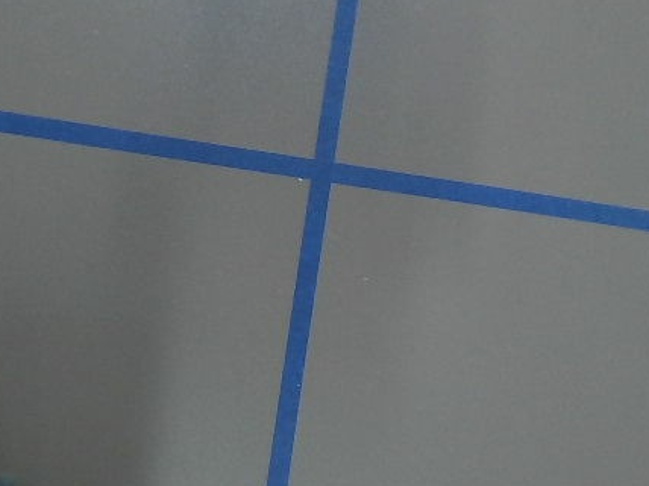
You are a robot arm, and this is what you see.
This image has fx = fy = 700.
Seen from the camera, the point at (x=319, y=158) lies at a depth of 33.6cm.
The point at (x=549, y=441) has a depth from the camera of 34.4cm.
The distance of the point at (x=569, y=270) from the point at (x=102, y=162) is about 23.0cm.
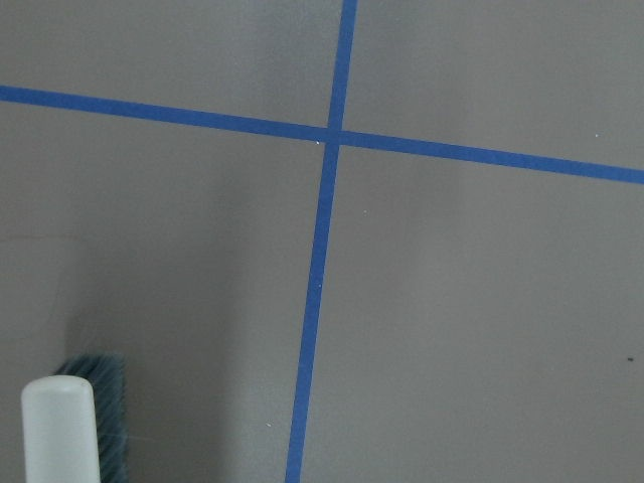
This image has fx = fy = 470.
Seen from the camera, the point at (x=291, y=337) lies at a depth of 31.5cm.
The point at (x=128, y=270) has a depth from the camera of 30.8cm.
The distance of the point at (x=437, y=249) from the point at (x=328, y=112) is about 12.0cm.
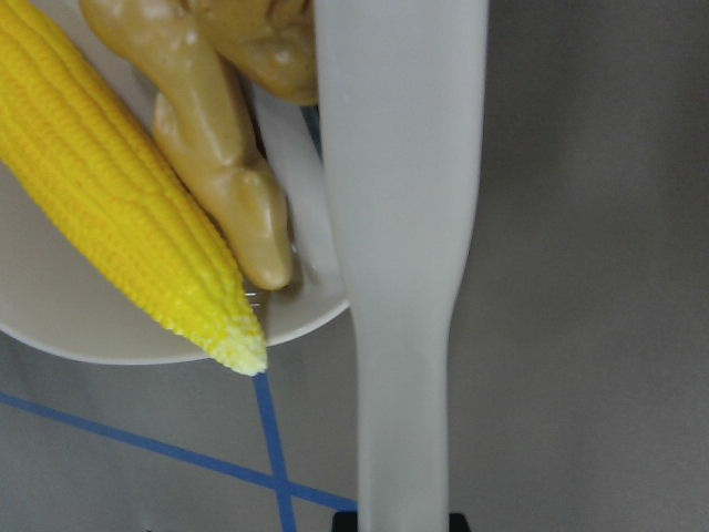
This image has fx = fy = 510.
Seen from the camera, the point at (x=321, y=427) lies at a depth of 25.7cm.
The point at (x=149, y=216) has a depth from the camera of 17.7cm.
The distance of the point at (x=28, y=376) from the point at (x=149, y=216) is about 27.7cm.
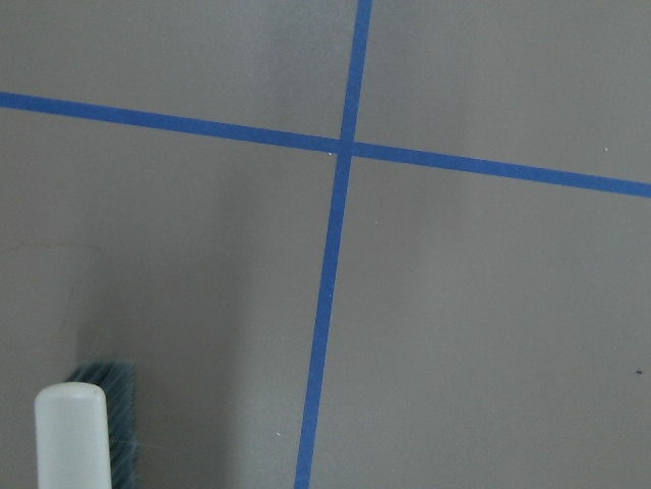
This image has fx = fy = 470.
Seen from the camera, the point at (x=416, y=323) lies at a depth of 32.5cm.
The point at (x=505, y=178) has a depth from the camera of 33.1cm.
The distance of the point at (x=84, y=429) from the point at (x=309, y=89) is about 24.8cm.
